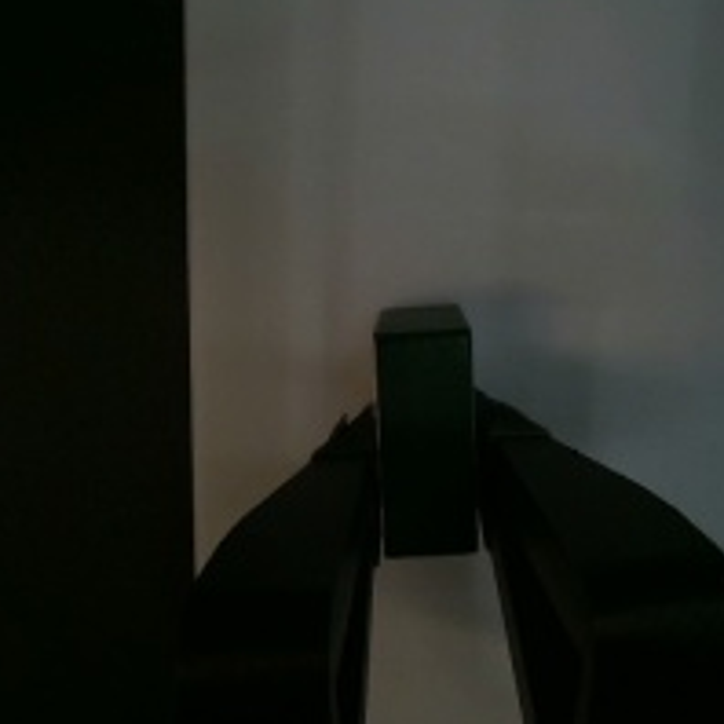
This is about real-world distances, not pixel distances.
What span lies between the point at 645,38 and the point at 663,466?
0.292 ft

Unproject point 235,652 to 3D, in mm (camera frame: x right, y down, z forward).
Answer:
(-15, 27, 71)

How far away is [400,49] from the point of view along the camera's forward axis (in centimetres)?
15.5

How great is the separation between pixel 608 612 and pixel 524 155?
0.356 ft

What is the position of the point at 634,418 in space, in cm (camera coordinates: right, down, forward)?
(7.8, 1.2, 15.9)

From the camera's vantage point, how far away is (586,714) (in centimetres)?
7.3

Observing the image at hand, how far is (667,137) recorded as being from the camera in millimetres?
149

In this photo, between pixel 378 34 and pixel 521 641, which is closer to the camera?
pixel 521 641

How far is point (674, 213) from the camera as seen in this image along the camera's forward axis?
0.150 m

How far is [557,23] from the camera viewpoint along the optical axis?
0.149 metres

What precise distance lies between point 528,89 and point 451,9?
0.086ft

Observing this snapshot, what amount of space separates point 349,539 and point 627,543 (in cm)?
4.1

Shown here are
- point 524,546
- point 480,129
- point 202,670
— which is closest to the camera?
point 202,670

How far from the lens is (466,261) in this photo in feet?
0.526

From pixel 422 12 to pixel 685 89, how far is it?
7.2 centimetres

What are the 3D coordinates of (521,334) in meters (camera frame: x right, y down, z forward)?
(0.045, -0.006, 0.160)

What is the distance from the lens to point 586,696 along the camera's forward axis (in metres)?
0.073

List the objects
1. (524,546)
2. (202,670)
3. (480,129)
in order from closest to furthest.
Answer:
(202,670) → (524,546) → (480,129)

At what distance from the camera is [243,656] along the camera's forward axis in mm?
71

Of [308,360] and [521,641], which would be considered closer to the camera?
[521,641]

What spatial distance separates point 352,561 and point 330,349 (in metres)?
0.077

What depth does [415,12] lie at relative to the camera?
0.503 feet

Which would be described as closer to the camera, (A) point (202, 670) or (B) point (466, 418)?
(A) point (202, 670)
